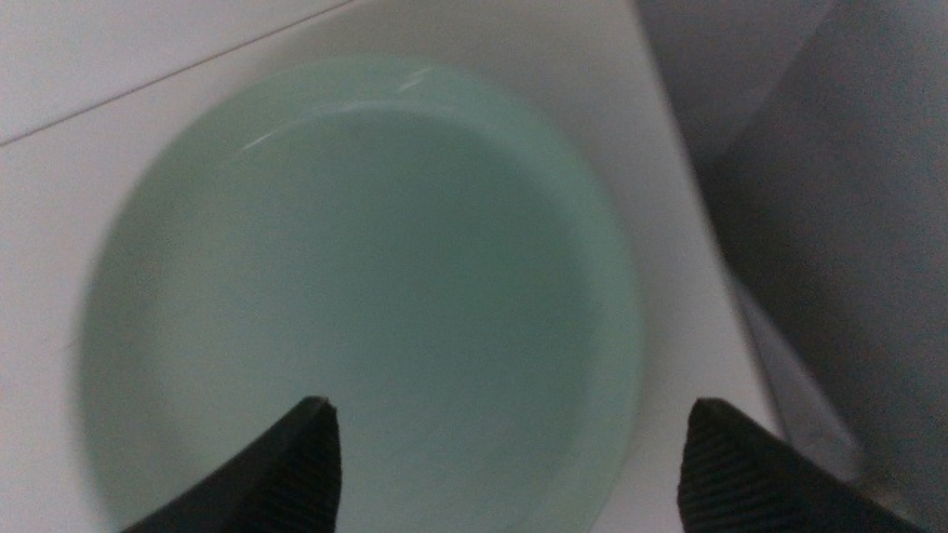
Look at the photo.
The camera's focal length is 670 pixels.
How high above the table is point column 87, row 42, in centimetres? 2.3 centimeters
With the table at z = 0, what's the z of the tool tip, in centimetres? 9.8 centimeters
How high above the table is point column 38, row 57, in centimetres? 2.6 centimeters
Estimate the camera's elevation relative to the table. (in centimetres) 22.0 centimeters
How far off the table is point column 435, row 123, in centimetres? 0.0 centimeters
